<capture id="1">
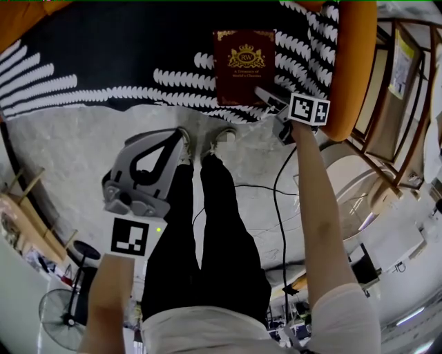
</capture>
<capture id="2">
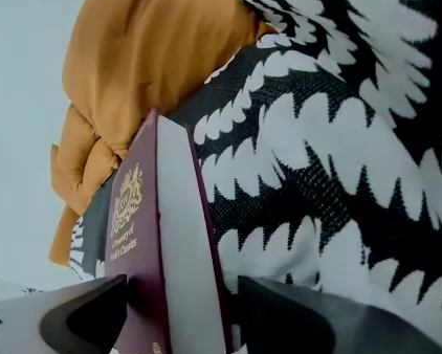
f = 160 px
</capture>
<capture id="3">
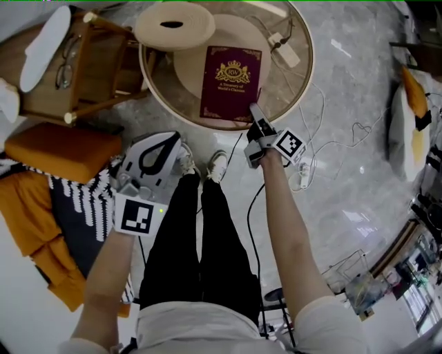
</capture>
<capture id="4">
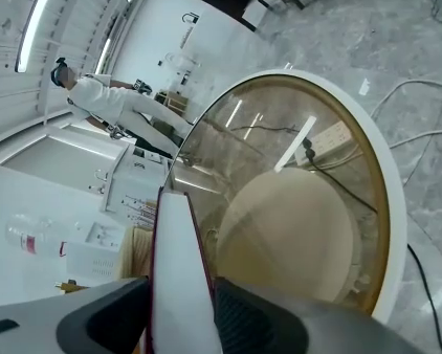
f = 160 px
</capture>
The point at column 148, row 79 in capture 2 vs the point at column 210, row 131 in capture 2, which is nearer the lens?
point at column 210, row 131 in capture 2

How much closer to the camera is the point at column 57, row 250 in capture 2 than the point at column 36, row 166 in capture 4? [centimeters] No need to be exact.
77

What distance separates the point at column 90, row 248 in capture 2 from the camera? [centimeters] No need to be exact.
38

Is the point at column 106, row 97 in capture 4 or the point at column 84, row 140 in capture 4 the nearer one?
point at column 106, row 97 in capture 4

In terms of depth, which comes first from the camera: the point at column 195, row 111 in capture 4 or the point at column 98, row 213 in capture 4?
point at column 98, row 213 in capture 4

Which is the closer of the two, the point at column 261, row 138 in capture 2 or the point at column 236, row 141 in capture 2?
point at column 261, row 138 in capture 2

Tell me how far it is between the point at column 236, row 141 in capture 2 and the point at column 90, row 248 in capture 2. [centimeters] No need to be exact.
57

